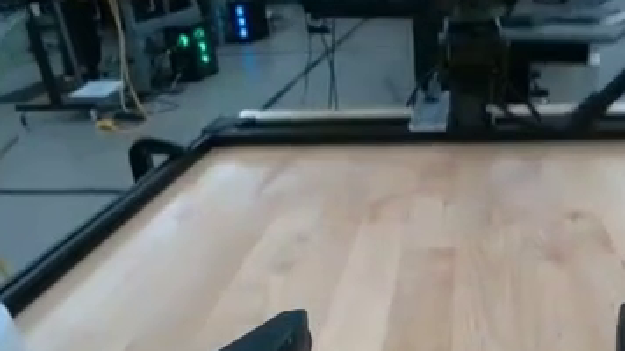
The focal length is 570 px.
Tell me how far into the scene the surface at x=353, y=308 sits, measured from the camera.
431 mm.
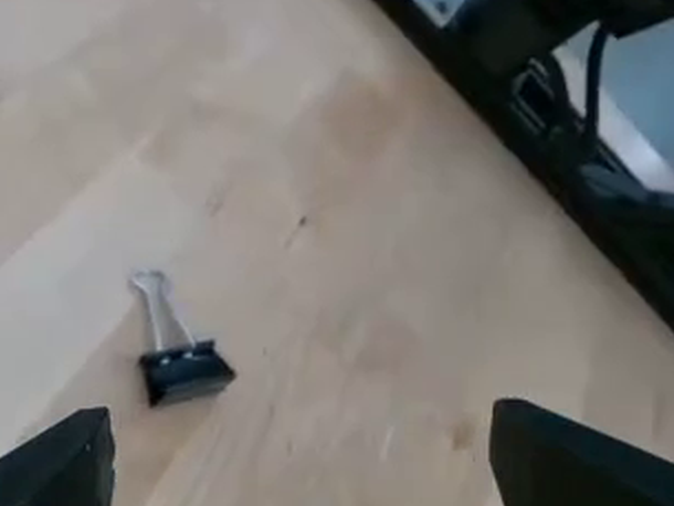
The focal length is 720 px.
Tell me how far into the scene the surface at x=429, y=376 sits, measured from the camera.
362 mm.
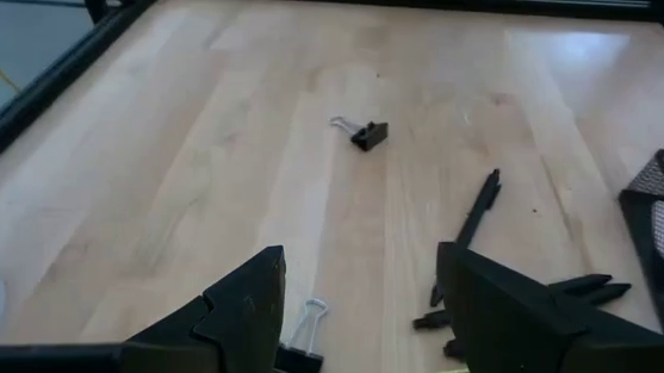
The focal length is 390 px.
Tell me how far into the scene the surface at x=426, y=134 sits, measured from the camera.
371 mm.
